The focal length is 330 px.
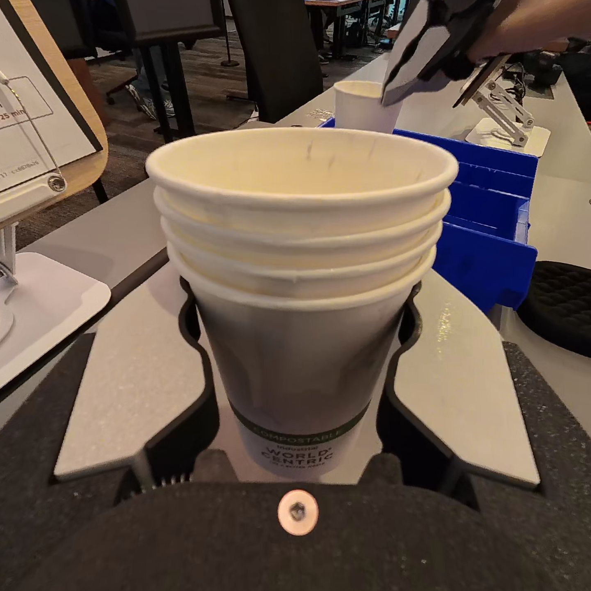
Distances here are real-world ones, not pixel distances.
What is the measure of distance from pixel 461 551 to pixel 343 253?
5.4cm

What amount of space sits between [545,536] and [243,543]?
4.6cm

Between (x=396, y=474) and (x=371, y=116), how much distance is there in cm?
40.0

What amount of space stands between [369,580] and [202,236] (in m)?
0.068

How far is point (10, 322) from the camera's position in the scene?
1.074ft

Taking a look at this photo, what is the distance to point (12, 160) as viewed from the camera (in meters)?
0.241

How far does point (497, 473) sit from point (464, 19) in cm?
35.3

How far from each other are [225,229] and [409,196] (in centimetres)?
4.0

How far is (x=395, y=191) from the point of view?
0.221 feet

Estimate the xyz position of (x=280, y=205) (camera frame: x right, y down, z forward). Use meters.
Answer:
(-0.003, -0.018, 0.066)

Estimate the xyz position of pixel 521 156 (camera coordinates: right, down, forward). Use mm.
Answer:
(286, -178, 403)

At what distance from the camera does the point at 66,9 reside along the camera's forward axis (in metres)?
0.742

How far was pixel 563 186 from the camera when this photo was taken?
561mm

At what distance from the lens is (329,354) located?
0.312 ft

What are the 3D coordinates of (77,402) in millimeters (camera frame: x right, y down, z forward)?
(-45, 22, 71)

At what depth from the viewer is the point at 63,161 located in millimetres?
267

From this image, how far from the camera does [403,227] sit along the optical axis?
74 mm

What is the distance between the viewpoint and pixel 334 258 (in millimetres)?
74
